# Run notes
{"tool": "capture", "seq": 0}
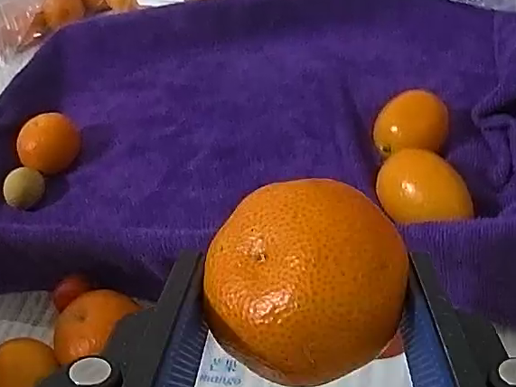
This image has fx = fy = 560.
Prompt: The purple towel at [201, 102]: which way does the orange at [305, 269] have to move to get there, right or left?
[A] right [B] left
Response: B

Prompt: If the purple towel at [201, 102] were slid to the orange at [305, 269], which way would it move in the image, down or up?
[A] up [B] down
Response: B

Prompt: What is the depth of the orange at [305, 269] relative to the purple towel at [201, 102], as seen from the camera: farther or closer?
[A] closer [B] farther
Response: A

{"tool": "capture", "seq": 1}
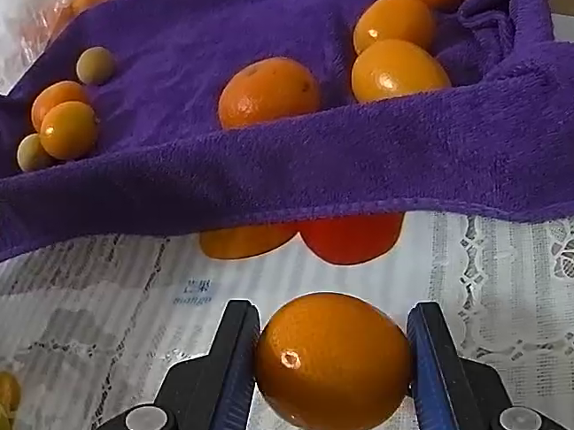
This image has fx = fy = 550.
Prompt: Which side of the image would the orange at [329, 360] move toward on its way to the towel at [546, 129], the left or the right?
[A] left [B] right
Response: B

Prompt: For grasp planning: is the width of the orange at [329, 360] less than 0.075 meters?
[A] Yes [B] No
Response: A

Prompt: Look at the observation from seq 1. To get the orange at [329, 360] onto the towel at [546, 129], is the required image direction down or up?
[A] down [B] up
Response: B

